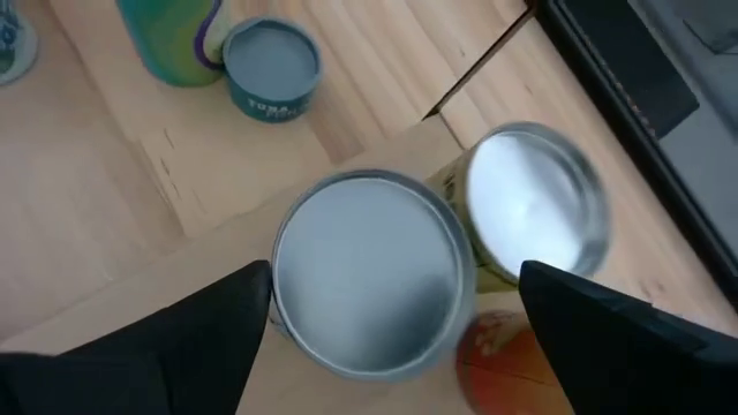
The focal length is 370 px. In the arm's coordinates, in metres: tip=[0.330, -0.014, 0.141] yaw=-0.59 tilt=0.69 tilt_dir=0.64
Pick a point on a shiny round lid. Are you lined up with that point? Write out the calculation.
Shiny round lid: at (375, 277)
Going straight down, the gripper lands at: (388, 278)
Gap right in the image: about -0.004 m
Gap up in the image: about -0.001 m
Image right, in the arm's axes = (cos(yaw), sin(yaw)) = (cos(-0.59), sin(-0.59)) = (0.831, -0.556)
Image up, in the arm's axes = (-sin(yaw), cos(yaw)) = (0.556, 0.831)
Move = gap right * image right + gap up * image up = -0.004 * (0.831, -0.556) + (-0.001) * (0.556, 0.831) = (-0.004, 0.001) m
Goal = tip + move = (0.330, -0.014) + (-0.004, 0.001) = (0.326, -0.013) m
Length of the move = sqrt((-0.004)^2 + 0.001^2) = 0.004 m
Lined up (within 0.02 m)? 0.004 < 0.02, so yes
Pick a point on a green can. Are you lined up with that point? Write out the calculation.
Green can: at (178, 28)
Going straight down, the gripper lands at: (388, 278)
Gap right in the image: about -0.096 m
Gap up in the image: about 0.143 m
Image right, in the arm's axes = (cos(yaw), sin(yaw)) = (cos(-0.59), sin(-0.59)) = (0.831, -0.556)
Image up, in the arm's axes = (-sin(yaw), cos(yaw)) = (0.556, 0.831)
Move = gap right * image right + gap up * image up = -0.096 * (0.831, -0.556) + 0.143 * (0.556, 0.831) = (0.000, 0.172) m
Goal = tip + move = (0.330, -0.014) + (0.000, 0.172) = (0.330, 0.158) m
Length of the move = sqrt(0.000^2 + 0.172^2) = 0.172 m
Lined up (within 0.02 m)? 0.172 >= 0.02, so no
